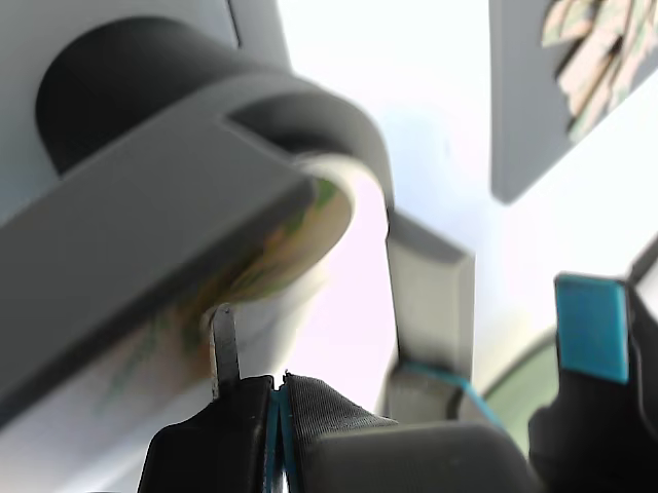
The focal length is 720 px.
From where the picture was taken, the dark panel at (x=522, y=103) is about 34.9 cm away.
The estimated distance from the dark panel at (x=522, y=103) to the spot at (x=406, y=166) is 8.7 cm.
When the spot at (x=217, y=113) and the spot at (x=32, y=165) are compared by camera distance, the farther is the spot at (x=32, y=165).
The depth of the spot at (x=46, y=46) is 13.0 cm.
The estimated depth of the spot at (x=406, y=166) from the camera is 30.9 cm.
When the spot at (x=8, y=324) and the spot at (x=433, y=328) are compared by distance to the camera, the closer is the spot at (x=8, y=324).
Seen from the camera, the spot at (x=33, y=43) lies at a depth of 12.7 cm.
